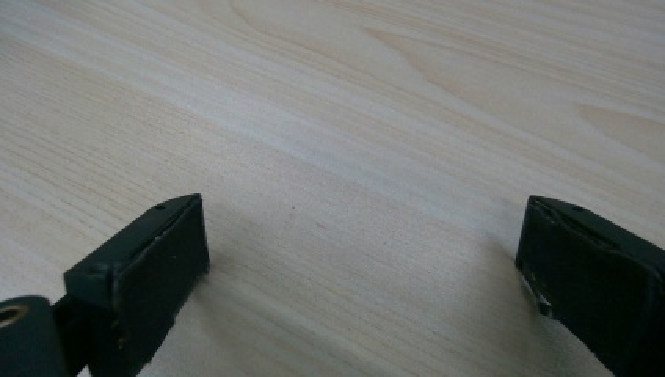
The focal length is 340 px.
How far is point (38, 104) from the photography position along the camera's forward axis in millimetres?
157

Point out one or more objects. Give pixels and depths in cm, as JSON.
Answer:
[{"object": "wooden table", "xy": [353, 101], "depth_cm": 15.5}]

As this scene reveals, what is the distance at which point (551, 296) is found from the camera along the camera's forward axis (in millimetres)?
84

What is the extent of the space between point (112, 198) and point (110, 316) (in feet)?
0.30

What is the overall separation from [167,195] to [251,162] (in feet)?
0.12

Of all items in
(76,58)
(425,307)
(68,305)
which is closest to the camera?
(68,305)

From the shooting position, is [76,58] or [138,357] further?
[76,58]

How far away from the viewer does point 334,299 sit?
0.12 m

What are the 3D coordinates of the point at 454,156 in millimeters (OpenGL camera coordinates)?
(51, 13, -141)

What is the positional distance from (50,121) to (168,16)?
7.9cm

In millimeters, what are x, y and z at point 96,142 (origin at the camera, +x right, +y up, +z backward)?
(-103, 20, -148)

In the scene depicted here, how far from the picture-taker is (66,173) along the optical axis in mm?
141

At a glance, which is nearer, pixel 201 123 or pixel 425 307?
pixel 425 307

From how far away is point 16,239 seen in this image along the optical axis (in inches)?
5.08

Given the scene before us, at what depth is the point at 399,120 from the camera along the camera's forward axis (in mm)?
150

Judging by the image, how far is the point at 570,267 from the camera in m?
0.08

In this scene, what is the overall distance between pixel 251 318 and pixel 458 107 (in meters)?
0.12

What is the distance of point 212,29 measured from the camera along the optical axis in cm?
17.7
